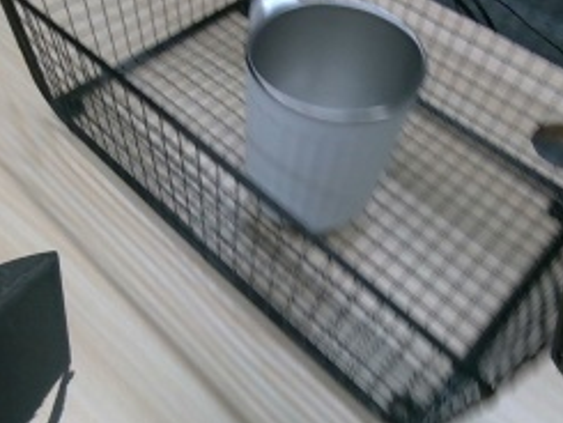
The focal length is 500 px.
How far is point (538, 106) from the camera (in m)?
0.382
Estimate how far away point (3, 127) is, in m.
0.352
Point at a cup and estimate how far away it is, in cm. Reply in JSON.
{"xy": [336, 58], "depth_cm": 27.0}
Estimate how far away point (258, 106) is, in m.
0.231
